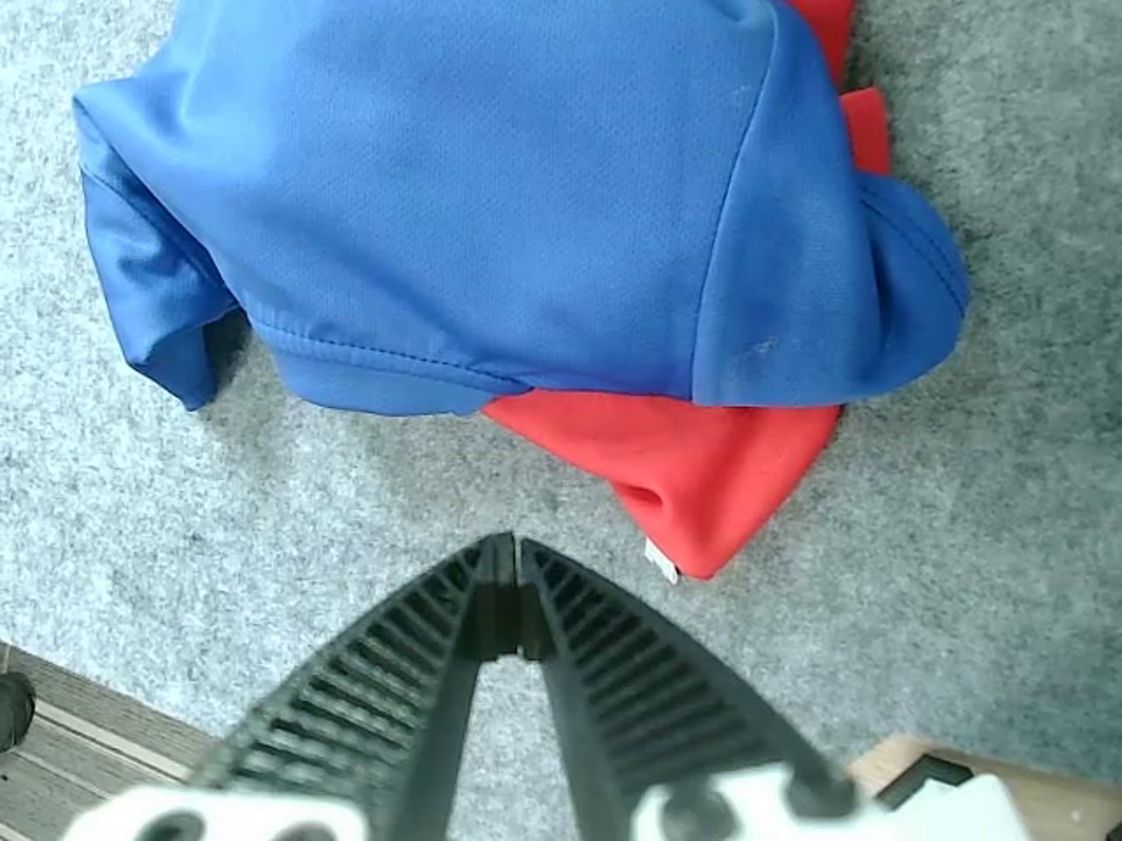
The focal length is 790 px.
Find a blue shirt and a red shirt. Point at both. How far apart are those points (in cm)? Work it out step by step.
Blue shirt: at (511, 195), depth ~ 19.8 cm
Red shirt: at (702, 466), depth ~ 23.5 cm
Offset across the image ~ 8.9 cm
Depth offset = 23.5 - 19.8 = 3.7 cm
Straight-line distance = sqrt(offset across the image**2 + depth offset**2) = sqrt(8.9**2 + 3.7**2) = 9.6 cm
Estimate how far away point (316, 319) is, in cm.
23.0
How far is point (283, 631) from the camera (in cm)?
31.7
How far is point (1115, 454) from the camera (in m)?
0.224
